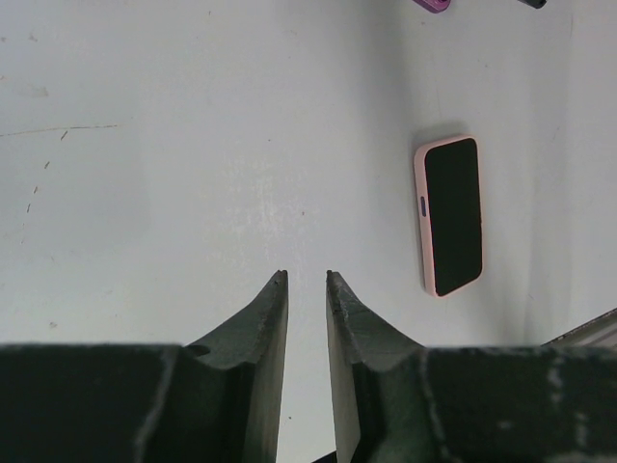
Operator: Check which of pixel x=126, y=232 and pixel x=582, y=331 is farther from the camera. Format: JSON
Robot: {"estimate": "pixel x=582, y=331"}
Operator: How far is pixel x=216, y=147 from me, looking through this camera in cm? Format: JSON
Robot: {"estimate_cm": 25.5}
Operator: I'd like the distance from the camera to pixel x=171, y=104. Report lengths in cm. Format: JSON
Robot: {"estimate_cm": 23.7}
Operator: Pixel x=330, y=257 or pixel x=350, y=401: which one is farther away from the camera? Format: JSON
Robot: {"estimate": "pixel x=330, y=257"}
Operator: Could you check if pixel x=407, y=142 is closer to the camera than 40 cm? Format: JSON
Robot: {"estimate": true}
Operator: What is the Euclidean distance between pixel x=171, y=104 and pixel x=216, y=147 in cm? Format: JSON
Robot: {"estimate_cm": 3.8}
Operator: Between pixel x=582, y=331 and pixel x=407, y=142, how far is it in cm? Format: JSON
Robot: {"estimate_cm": 43.8}
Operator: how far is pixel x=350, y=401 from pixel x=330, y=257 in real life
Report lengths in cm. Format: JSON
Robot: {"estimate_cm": 23.5}
